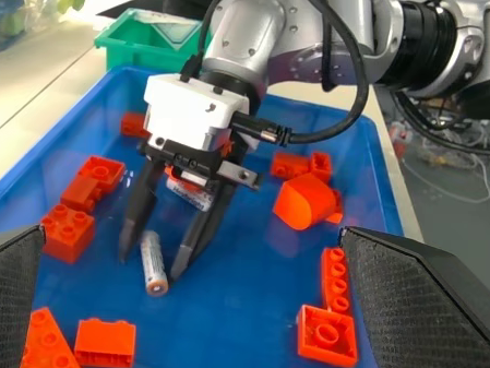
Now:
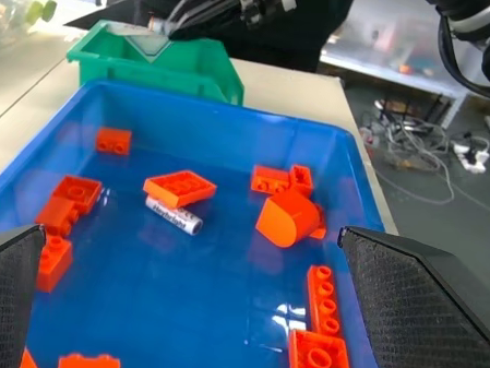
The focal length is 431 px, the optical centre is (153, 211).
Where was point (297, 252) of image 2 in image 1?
[312, 235]
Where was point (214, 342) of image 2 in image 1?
[226, 315]
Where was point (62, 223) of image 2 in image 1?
[86, 200]
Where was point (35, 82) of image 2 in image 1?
[65, 69]
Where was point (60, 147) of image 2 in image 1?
[86, 129]
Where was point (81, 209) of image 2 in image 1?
[104, 187]
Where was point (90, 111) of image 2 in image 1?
[115, 96]
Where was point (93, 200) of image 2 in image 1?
[116, 180]
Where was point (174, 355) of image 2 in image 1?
[187, 325]
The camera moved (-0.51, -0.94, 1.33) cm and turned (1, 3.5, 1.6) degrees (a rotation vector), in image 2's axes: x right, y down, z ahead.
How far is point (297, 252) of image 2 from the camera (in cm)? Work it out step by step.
Same point in image 1: (312, 235)
Lens distortion: small
With the camera's turn undone = (312, 235) rotated by (-1, -3.5, -1.6) degrees = (284, 238)
Shift in y = 238 - 252 = -14 px
Pixels from centre = 238 - 211 = 27 px
Depth = (focal length * move down - pixels from centre * move ahead) / shift = (431 * (-0.94) - 27 * 1.33) / (-14) = (-405.14 - 35.91) / (-14) = -441.05 / (-14) = 31.5 cm
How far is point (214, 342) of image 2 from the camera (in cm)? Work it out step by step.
Same point in image 1: (226, 315)
Lens distortion: small
With the camera's turn undone = (226, 315) rotated by (-1, -3.5, -1.6) degrees = (202, 320)
Shift in y = 320 - 342 = -22 px
Pixels from centre = 320 - 211 = 109 px
Depth = (focal length * move down - pixels from centre * move ahead) / shift = (431 * (-0.94) - 109 * 1.33) / (-22) = (-405.14 - 144.97) / (-22) = -550.11 / (-22) = 25.0 cm
